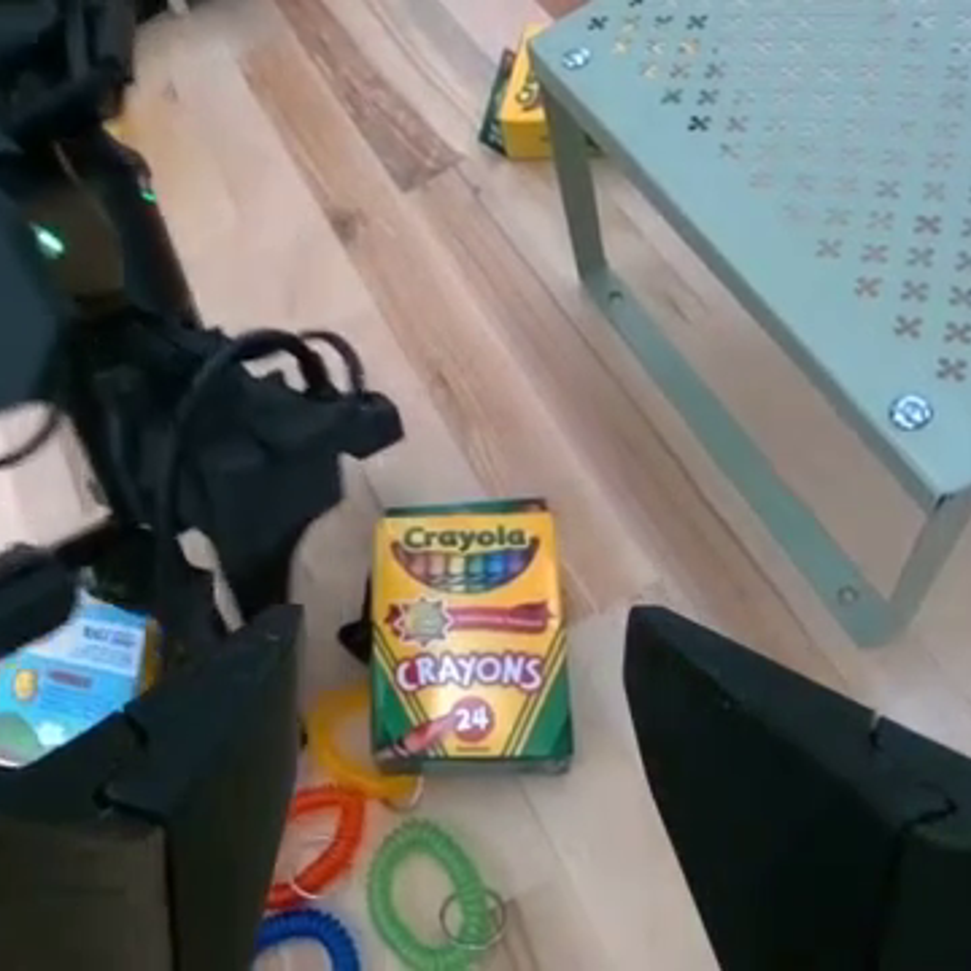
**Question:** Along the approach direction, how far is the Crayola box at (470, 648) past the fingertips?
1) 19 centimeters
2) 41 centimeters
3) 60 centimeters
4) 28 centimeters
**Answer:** 1

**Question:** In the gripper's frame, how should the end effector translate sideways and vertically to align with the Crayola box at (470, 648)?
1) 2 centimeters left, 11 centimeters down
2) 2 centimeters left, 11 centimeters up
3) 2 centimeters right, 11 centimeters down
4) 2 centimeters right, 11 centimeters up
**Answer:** 3

